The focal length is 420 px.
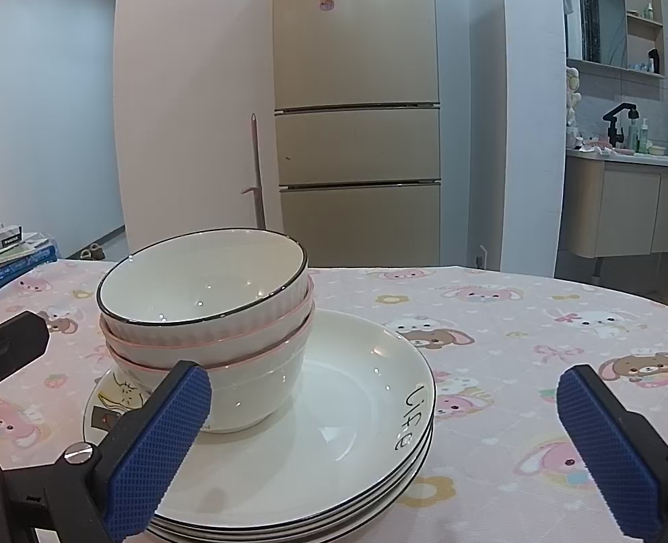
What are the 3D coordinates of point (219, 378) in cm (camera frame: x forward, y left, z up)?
(17.5, 5.1, -4.7)

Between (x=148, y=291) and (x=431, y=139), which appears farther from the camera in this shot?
(x=431, y=139)

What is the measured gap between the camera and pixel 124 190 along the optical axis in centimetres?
184.4

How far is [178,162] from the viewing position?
1776 mm

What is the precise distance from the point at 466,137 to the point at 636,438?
1.844m

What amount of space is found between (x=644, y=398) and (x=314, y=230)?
117.0cm

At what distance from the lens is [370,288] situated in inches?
18.83

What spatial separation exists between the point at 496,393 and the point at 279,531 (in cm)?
19.7

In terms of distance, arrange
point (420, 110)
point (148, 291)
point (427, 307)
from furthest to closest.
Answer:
point (420, 110) → point (427, 307) → point (148, 291)

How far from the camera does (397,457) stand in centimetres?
17.3

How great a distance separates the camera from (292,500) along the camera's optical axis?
17.5 centimetres

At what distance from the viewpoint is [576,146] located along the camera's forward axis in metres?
1.342

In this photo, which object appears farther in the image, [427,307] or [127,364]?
[427,307]

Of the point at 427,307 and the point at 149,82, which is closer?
the point at 427,307

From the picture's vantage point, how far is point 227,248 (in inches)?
10.09

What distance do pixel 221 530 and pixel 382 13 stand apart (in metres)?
1.321

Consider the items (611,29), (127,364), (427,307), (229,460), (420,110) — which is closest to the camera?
(127,364)

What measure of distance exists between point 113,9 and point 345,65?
3.475 meters

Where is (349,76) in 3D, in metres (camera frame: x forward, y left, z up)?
(1.170, -0.038, 0.595)

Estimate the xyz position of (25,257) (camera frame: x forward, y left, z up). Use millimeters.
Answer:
(549, 518, 14)

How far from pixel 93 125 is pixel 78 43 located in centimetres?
77.8

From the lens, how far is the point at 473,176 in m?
1.695

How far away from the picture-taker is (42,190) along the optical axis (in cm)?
255.4
